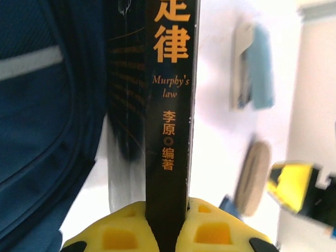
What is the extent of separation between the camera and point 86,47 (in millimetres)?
188

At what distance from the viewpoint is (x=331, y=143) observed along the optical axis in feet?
2.183

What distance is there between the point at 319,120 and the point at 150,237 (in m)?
0.774

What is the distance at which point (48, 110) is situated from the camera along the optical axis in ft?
0.524

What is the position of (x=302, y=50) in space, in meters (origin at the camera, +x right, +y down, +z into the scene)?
(0.424, -0.241, 0.738)

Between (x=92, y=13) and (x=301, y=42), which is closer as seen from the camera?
(x=92, y=13)

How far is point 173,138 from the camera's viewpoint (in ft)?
0.225

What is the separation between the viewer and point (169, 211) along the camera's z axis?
0.245 feet

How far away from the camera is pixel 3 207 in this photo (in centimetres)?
13.9

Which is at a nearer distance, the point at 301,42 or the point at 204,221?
the point at 204,221

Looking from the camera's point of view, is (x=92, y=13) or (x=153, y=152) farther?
(x=92, y=13)

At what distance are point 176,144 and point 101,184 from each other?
0.198 meters

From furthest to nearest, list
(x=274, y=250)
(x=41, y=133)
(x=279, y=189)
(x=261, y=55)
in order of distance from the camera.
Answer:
(x=261, y=55) > (x=279, y=189) > (x=41, y=133) > (x=274, y=250)

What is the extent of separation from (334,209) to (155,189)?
271 mm

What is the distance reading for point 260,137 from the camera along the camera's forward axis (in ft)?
1.785

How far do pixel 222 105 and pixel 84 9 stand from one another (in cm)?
28.3

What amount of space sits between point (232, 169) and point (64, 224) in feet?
1.070

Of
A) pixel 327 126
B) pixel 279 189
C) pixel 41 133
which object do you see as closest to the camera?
pixel 41 133

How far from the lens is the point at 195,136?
35.7 centimetres

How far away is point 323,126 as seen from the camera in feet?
2.236

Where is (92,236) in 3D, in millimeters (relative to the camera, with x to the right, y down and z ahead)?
(-21, 31, 64)

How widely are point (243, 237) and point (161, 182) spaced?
28 millimetres

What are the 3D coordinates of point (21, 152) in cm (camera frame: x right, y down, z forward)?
(-9.3, 1.6, 14.4)
